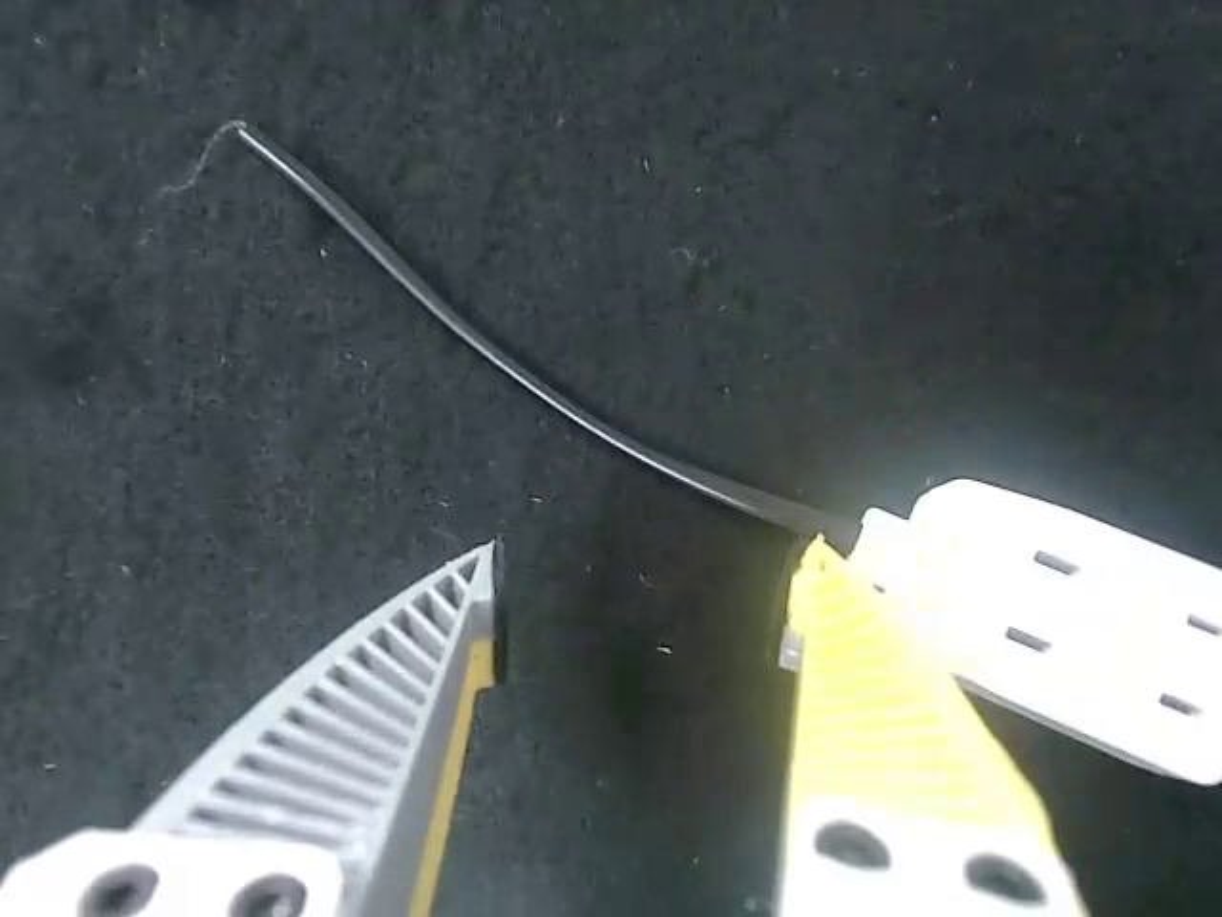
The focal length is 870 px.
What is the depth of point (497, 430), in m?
0.15
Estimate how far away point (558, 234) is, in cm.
15.7
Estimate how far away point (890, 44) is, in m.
0.16
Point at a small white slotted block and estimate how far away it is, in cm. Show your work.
Location: (1066, 619)
Endpoints: (1017, 709), (1094, 519)
Size in pixels = sqrt((1094 - 1017)^2 + (709 - 519)^2) = 205 px
Actual size ≈ 2.9 cm
Depth = focal length * actual size / size in pixels = 870 * 2.9 / 205 = 12.3 cm
